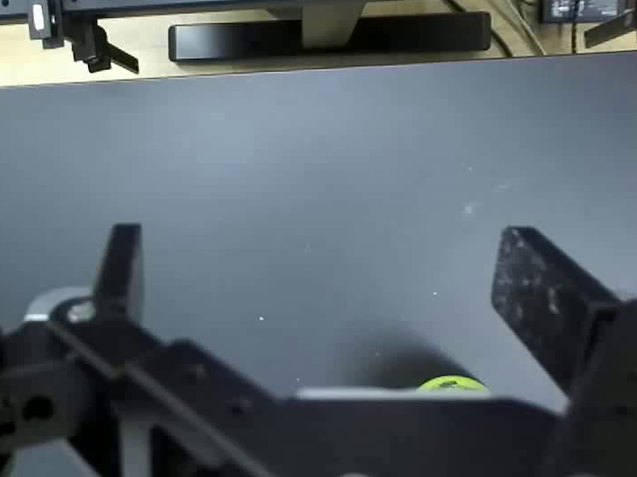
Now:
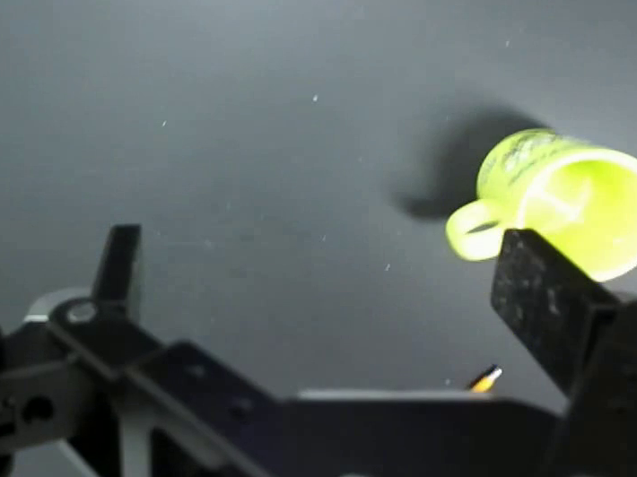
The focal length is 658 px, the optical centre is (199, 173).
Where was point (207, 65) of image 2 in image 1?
[164, 279]
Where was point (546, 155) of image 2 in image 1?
hidden
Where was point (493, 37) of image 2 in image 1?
[418, 290]
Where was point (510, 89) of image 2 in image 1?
[432, 338]
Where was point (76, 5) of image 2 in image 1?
[57, 212]
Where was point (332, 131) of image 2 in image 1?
[270, 353]
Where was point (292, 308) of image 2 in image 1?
out of view
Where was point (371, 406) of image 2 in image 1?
on the gripper
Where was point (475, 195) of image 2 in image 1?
hidden
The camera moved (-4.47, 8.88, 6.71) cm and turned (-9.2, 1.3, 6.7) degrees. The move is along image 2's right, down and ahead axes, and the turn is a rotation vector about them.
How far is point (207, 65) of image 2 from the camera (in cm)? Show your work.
Same point in image 1: (164, 279)
Lens distortion: small
With the camera's turn undone = (164, 279) rotated by (9.2, -1.3, -6.7) degrees = (156, 177)
Shift in y = 177 − 65 = 112 px
Pixels from centre = 177 − 173 = 4 px
Depth = (focal length × move down − pixels from centre × move ahead) ÷ shift = (658 × 8.88 − 4 × 6.71) ÷ 112 = (5843.04 − 26.84) ÷ 112 = 5816.2 ÷ 112 = 51.9 cm
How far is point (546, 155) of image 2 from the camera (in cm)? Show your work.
Same point in image 1: hidden, so can't triangulate
Depth by eye ≈ 43.0 cm
